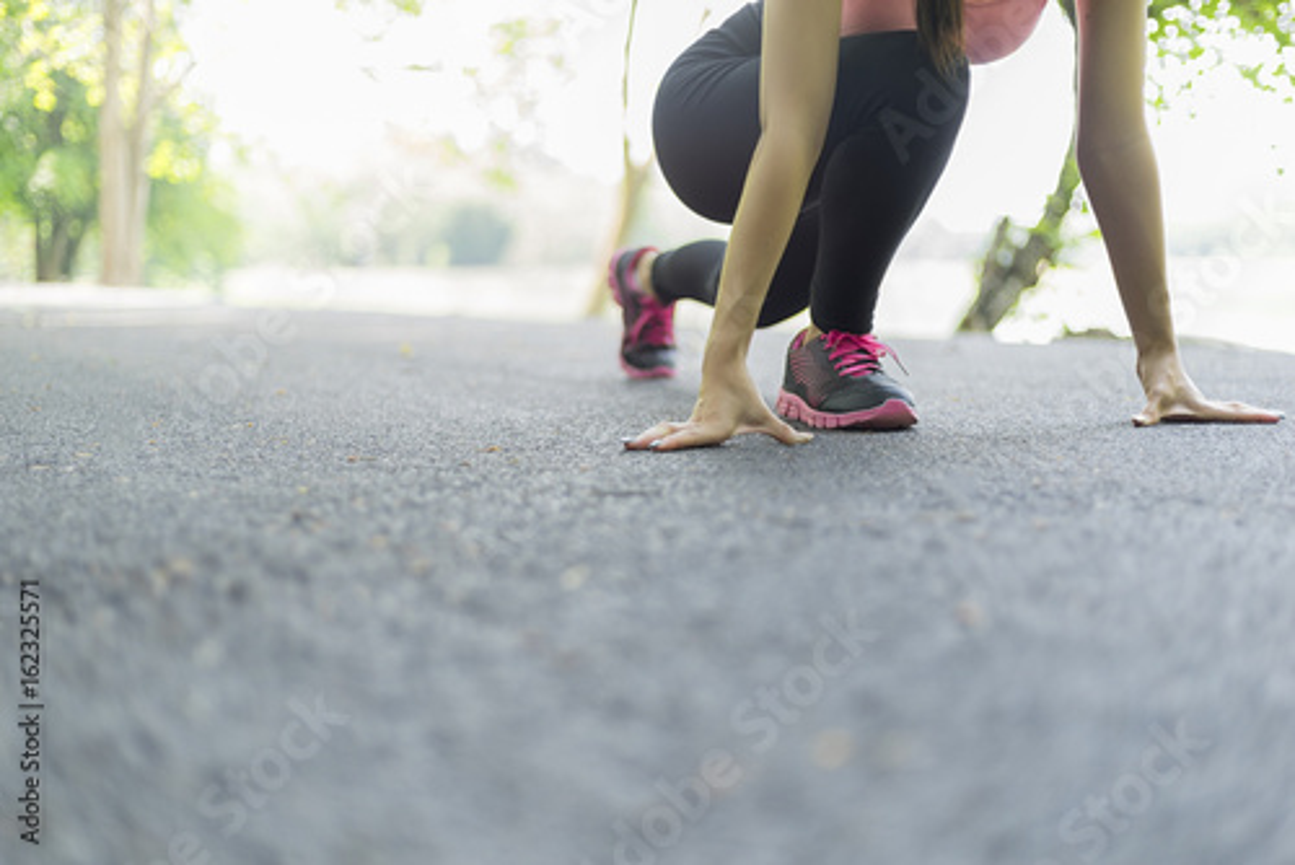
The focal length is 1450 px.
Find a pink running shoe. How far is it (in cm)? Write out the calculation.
Location: (843, 384)
Endpoints: (788, 366), (915, 410)
Apparent span = √((915 - 788)² + (410 - 366)²) = 134 px
Physical span ≈ 14.0 cm
Depth = focal length × physical span / apparent span = 1450 × 14.0 / 134 = 151.5 cm
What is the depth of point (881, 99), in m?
1.457
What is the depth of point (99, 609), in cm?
93.7
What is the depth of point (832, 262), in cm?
152.2
